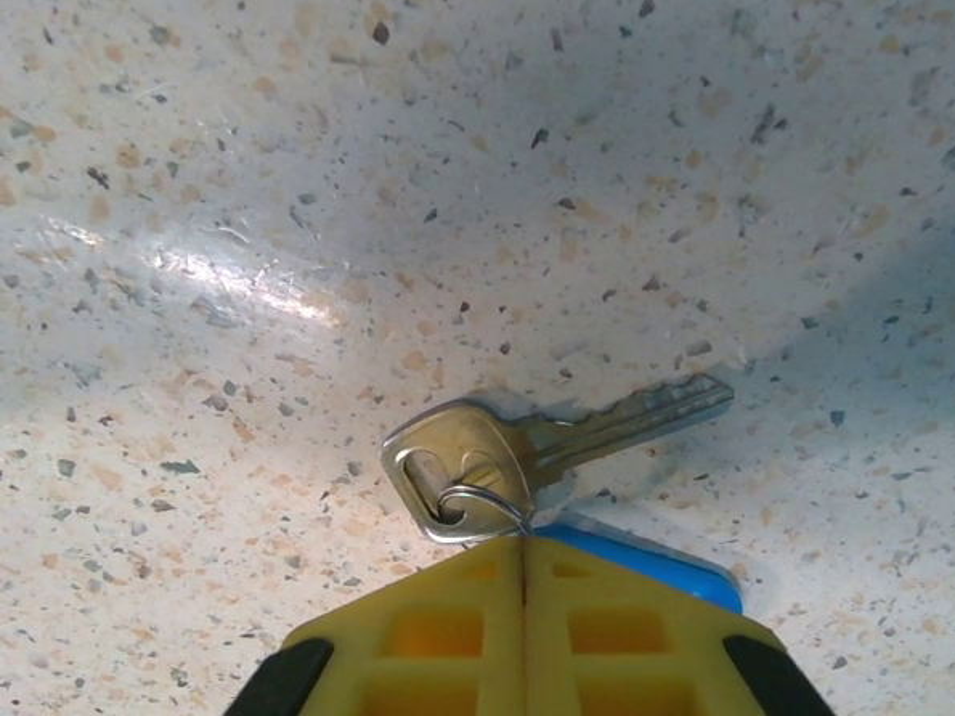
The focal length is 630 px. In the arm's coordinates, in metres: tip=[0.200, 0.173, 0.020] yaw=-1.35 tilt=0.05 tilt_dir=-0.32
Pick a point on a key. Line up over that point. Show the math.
Key: pixel (458, 443)
Going straight down, the gripper lands at: (523, 523)
Error right in the image ≈ -0.010 m
Error up in the image ≈ 0.017 m
Image right, in the arm's axes = (cos(yaw), sin(yaw)) = (cos(-1.35), sin(-1.35)) = (0.219, -0.976)
Image up, in the arm's axes = (-sin(yaw), cos(yaw)) = (0.976, 0.219)
Move = error right · image right + error up · image up = -0.010 · (0.219, -0.976) + 0.017 · (0.976, 0.219) = (0.014, 0.013) m
Target = tip + move = (0.200, 0.173) + (0.014, 0.013) = (0.214, 0.186) m
Length of the move = √(0.014² + 0.013²) = 0.019 m
Already lined up (within 0.02 m)? 0.019 < 0.02, so yes
